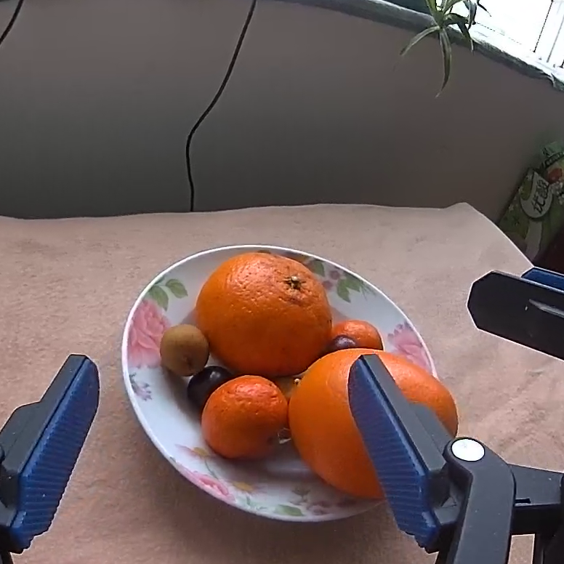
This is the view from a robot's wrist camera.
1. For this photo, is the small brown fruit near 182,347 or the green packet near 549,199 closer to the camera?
The small brown fruit is the nearer one.
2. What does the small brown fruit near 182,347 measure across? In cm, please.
It's about 2.4 centimetres across.
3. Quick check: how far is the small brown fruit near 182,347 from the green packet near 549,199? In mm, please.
801 millimetres
